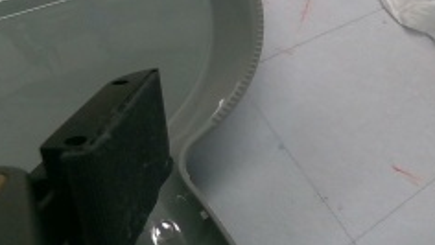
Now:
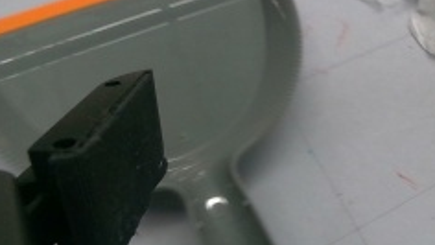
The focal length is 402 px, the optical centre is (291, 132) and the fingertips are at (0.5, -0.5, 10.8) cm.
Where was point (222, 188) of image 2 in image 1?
[171, 203]
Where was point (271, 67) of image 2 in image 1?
[222, 47]
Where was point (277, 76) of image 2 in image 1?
[231, 57]
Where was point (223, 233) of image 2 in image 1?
out of view
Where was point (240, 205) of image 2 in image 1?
[198, 218]
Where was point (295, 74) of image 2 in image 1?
[256, 56]
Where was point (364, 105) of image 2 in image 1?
[341, 88]
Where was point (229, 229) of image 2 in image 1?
out of view
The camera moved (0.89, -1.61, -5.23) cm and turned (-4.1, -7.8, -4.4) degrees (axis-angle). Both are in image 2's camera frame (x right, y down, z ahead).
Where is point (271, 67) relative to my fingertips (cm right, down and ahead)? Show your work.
Same point in image 1: (222, 47)
Lens distortion: small
Corrected for the turn = (222, 47) rotated by (4.1, 7.8, 4.4) degrees = (284, 15)
Disparity in y = 15 - 67 = -52 px
Pixels from centre = 15 - 132 = -117 px
Depth = (focal length · move down - pixels from centre · move ahead) / disparity = (402 · (-1.61) - (-117) · (-5.23)) / (-52) = (-647.22 - 611.91) / (-52) = -1259.13 / (-52) = 24.2 cm
Right of the camera = (x - centre x) · depth / focal length = (271 - 291) · 24.2 / 402 = -1.2 cm
Down from the camera = (y - centre y) · depth / focal length = (67 - 132) · 24.2 / 402 = -3.9 cm
Offset = (right, down, depth) - fingertips = (-1.2, -3.9, 24.2) - (0.5, -0.5, 10.8) = (-1.7, -3.4, 13.4) cm
Between the fingers? no
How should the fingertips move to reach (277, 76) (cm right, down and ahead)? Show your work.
Same point in image 1: (231, 57)
Lens distortion: small
Corrected for the turn = (231, 57) rotated by (4.1, 7.8, 4.4) degrees = (293, 25)
Disparity in y = 25 - 76 = -51 px
Pixels from centre = 25 - 132 = -107 px
Depth = (focal length · move down - pixels from centre · move ahead) / disparity = (402 · (-1.61) - (-107) · (-5.23)) / (-51) = (-647.22 - 559.61) / (-51) = -1206.83 / (-51) = 23.7 cm
Right of the camera = (x - centre x) · depth / focal length = (277 - 291) · 23.7 / 402 = -0.8 cm
Down from the camera = (y - centre y) · depth / focal length = (76 - 132) · 23.7 / 402 = -3.3 cm
Offset = (right, down, depth) - fingertips = (-0.8, -3.3, 23.7) - (0.5, -0.5, 10.8) = (-1.3, -2.8, 12.9) cm
Between the fingers? no
